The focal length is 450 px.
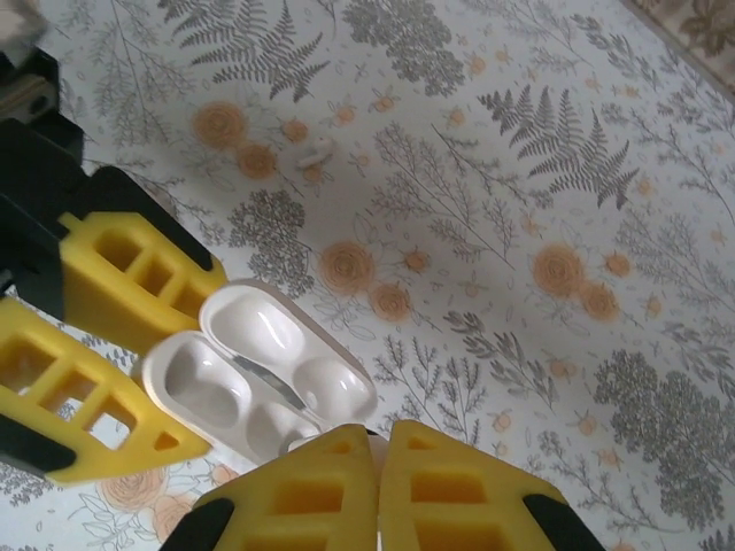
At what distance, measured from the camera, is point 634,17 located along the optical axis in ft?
1.448

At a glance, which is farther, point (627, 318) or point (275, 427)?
point (627, 318)

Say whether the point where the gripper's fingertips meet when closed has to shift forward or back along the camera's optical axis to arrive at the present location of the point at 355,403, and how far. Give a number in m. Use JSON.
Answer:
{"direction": "forward", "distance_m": 0.040}

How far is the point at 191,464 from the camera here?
288 mm

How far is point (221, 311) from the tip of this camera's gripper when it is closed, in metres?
0.053

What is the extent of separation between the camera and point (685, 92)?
0.430 metres

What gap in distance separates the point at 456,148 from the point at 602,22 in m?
0.218

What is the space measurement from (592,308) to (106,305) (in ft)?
1.145

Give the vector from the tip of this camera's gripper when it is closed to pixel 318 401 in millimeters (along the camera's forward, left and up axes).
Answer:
(39, 17, -1)

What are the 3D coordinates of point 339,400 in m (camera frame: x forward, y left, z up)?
(0.132, 0.009, -0.037)

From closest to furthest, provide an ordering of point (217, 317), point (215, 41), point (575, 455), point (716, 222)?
point (217, 317) < point (575, 455) < point (215, 41) < point (716, 222)

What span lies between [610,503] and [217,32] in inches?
18.72

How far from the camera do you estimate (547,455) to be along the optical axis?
0.329 metres

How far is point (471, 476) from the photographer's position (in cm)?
7.0

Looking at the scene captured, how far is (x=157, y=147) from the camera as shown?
1.087 ft

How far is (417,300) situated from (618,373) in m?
0.172

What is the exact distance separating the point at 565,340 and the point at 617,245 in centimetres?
9.9

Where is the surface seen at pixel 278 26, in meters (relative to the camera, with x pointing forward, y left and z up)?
(0.371, 0.077, 0.207)

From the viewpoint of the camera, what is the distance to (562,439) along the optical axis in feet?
1.093

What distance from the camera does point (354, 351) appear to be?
32.2 centimetres

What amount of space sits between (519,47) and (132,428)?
434 mm

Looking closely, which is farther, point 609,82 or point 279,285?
point 609,82

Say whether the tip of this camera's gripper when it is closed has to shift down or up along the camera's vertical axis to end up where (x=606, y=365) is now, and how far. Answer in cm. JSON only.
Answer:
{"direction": "down", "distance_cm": 3.6}

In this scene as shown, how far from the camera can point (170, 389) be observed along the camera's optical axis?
11.2 cm

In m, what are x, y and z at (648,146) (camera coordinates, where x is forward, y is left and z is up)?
(0.408, -0.255, 0.118)

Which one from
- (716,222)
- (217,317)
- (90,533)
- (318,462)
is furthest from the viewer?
(716,222)

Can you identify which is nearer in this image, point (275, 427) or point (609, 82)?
point (275, 427)
